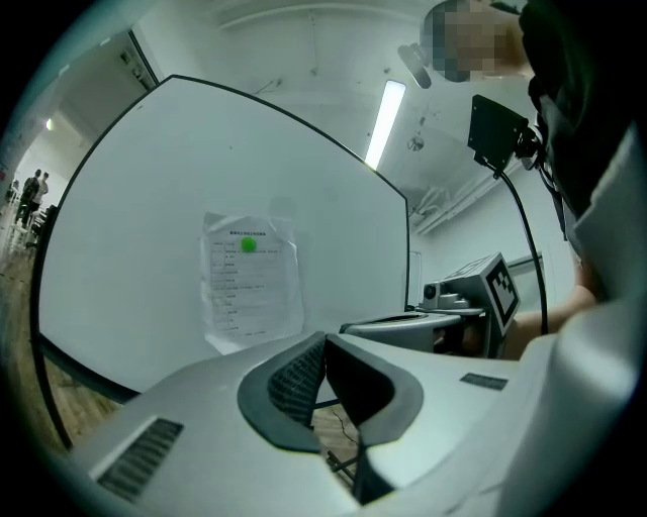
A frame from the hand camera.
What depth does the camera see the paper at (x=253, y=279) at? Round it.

0.30 m

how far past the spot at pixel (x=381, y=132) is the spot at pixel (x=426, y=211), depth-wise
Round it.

1.35 m

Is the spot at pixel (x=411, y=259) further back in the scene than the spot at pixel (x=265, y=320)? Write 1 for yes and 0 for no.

1

